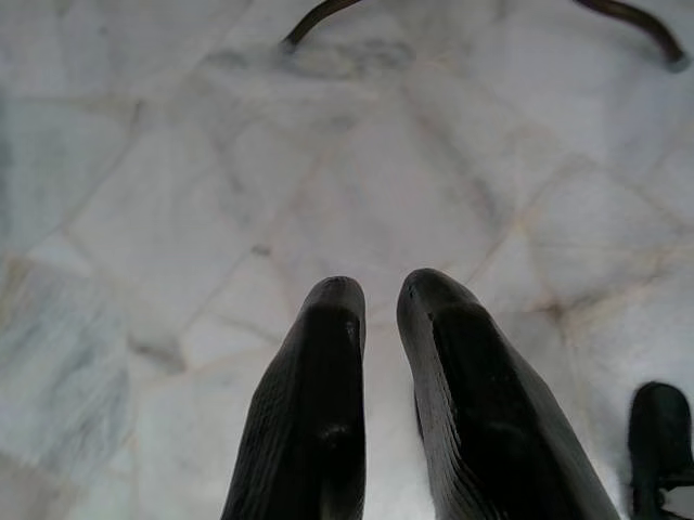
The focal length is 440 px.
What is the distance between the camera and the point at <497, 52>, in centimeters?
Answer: Roughly 81.1 centimeters from the viewpoint.
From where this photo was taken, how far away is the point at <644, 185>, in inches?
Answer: About 26.6 inches from the camera.
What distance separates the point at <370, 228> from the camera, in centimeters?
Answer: I'd say 73.7 centimeters.
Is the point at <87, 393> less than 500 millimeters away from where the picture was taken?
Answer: No.
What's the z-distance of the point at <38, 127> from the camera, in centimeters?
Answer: Its depth is about 88.1 centimeters.
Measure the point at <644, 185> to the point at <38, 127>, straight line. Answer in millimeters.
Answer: 1115 millimeters
